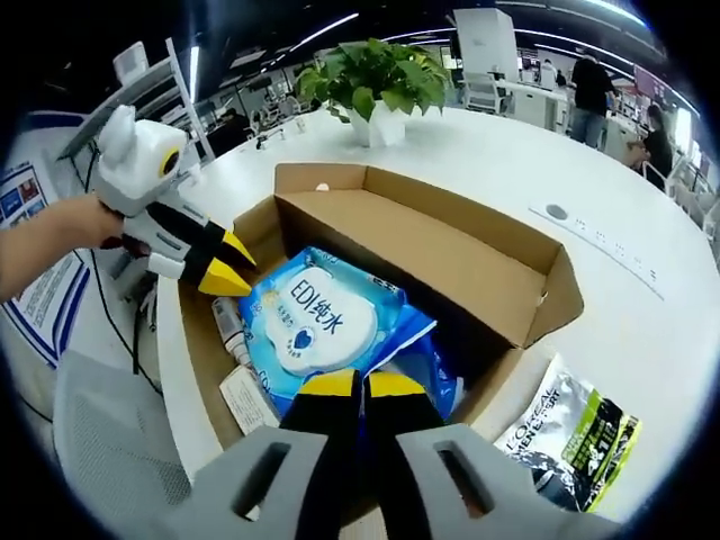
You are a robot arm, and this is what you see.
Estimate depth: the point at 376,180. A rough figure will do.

About 13 in.

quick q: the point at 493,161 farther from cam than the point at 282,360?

Yes.

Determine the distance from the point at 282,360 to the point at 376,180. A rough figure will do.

About 11 in.

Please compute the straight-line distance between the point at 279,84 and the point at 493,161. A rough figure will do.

About 268 in.

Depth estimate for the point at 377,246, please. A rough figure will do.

About 7 in.

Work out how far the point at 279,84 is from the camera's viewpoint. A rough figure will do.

About 186 in.

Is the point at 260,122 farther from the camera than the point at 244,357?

Yes.

